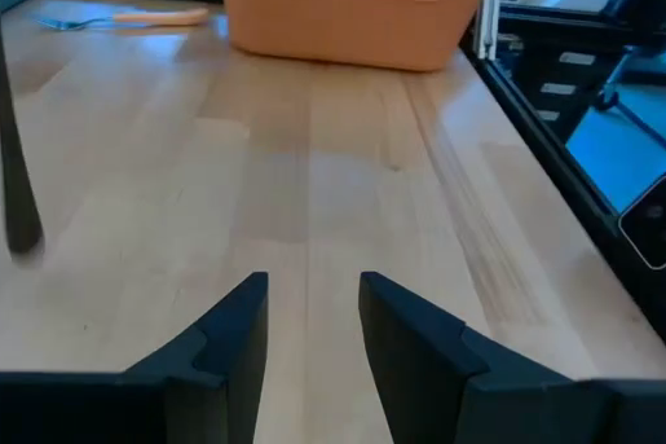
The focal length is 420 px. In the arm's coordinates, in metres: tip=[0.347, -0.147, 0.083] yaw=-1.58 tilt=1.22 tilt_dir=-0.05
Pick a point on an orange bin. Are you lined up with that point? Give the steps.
Orange bin: at (387, 22)
Spot straight below the gripper: (275, 433)
Gap right in the picture ≈ 0.100 m
Gap up in the picture ≈ 0.351 m
Picture right, in the arm's axes = (cos(yaw), sin(yaw)) = (cos(-1.58), sin(-1.58)) = (-0.009, -1.000)
Picture up, in the arm's axes = (-sin(yaw), cos(yaw)) = (1.000, -0.009)
Move = gap right × picture right + gap up × picture up = 0.100 × (-0.009, -1.000) + 0.351 × (1.000, -0.009) = (0.350, -0.103) m
Target = tip + move = (0.347, -0.147) + (0.350, -0.103) = (0.697, -0.250) m
Distance to move = √(0.350² + (-0.103)²) = 0.365 m
Lined up (within 0.02 m)? 0.365 ≥ 0.02, so no
